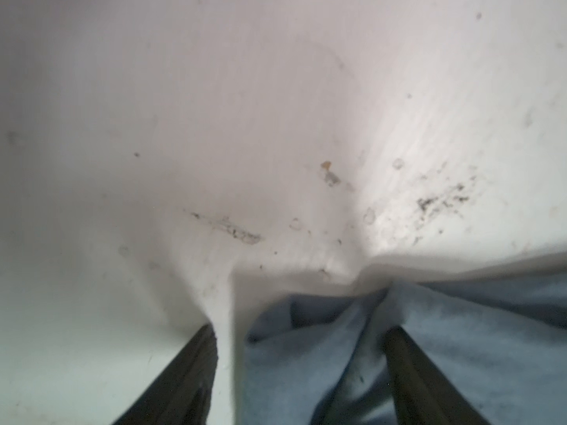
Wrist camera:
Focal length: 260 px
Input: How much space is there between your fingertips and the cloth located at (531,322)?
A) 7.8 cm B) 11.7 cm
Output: A
